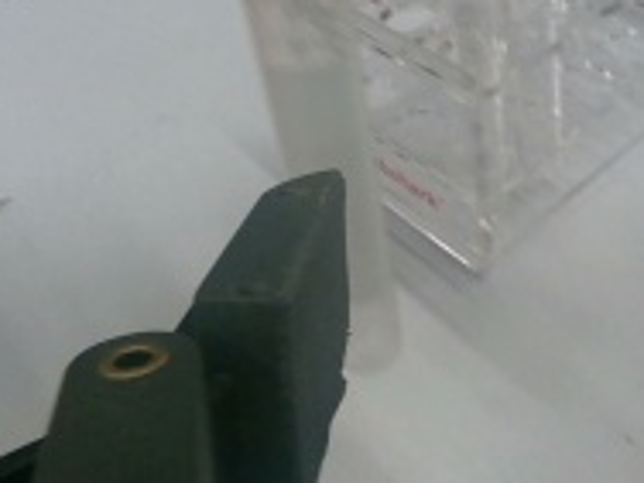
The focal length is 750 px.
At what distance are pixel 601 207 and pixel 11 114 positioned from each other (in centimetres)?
24.3

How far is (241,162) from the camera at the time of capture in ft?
0.94

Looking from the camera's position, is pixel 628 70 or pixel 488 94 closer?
pixel 488 94

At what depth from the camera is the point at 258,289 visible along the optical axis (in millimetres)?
77

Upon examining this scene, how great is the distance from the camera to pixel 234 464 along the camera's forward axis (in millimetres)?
81

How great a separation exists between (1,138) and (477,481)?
239 millimetres

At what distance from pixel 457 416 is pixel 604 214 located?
86 mm

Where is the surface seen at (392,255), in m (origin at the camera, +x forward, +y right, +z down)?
(0.241, 0.023, 0.004)

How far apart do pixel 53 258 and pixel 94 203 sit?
0.03 meters

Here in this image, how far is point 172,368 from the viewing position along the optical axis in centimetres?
7.3

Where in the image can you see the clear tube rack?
(590, 15)

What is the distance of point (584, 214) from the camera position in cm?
23.5

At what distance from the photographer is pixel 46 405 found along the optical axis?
233mm

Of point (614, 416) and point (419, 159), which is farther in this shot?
point (419, 159)

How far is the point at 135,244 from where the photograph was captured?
0.883 feet

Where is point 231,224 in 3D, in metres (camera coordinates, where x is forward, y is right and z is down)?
(0.266, -0.030, -0.006)

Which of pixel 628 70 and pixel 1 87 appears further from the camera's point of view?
pixel 1 87

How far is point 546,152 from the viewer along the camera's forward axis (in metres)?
0.22
